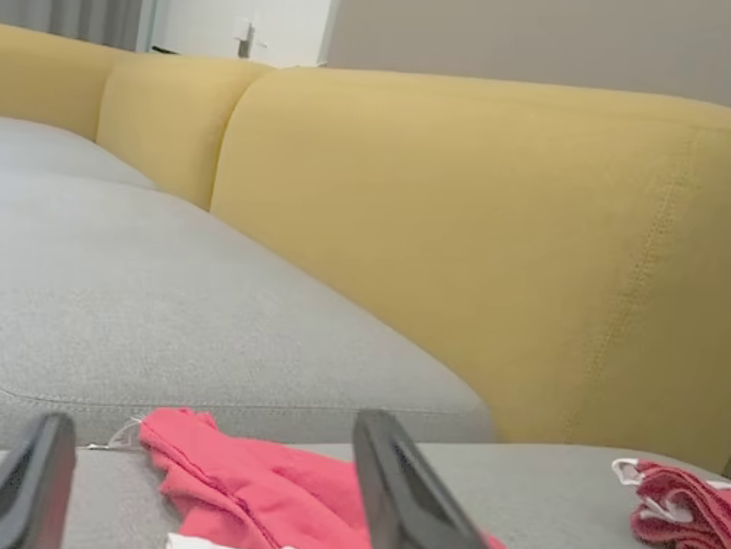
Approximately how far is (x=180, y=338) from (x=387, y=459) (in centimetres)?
58.7

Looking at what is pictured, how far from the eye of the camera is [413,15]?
5.470 ft

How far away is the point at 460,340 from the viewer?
3.011ft

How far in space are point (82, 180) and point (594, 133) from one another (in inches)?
37.72

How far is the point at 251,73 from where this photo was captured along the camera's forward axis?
5.625 ft

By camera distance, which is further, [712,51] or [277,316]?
[712,51]

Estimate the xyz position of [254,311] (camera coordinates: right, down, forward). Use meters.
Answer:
(-0.119, 0.040, 0.773)

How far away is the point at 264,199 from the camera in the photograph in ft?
4.704

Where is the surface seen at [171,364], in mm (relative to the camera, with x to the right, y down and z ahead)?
(-170, 78, 612)

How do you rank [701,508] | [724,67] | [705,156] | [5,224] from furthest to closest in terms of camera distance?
[724,67] > [5,224] > [705,156] > [701,508]

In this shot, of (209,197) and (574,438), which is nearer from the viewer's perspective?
(574,438)

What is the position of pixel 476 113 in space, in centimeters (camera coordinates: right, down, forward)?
(13.6, -20.3, 100.8)

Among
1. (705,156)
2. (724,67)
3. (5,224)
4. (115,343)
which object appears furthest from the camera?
(724,67)

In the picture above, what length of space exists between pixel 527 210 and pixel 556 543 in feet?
1.688

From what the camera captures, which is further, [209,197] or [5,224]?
[209,197]

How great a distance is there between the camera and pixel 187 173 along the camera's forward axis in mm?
1754

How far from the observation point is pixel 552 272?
2.730 feet

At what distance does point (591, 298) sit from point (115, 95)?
6.702 feet

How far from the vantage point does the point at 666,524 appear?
0.451 meters

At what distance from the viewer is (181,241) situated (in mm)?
1018

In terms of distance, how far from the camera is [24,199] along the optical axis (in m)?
1.075

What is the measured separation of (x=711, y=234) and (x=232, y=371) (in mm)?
484

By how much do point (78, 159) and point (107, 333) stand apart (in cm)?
128.1
